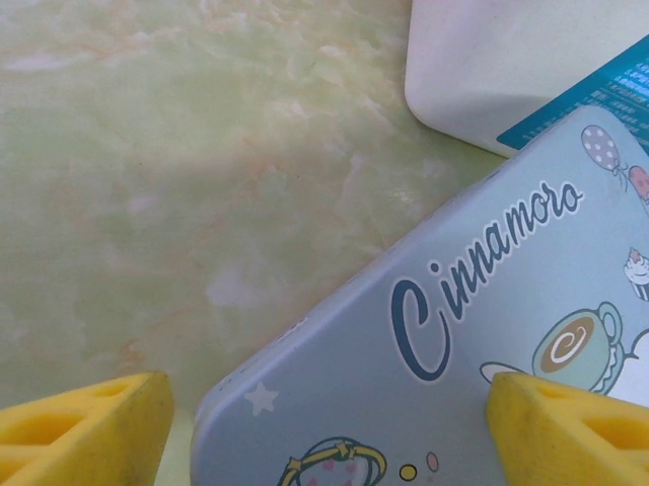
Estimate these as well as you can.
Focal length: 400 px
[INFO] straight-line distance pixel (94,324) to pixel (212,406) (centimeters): 8
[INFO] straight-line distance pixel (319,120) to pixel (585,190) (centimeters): 12
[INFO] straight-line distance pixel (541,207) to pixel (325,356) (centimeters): 8
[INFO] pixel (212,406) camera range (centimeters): 8
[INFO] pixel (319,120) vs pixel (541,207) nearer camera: pixel (541,207)
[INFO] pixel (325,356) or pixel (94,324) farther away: pixel (94,324)
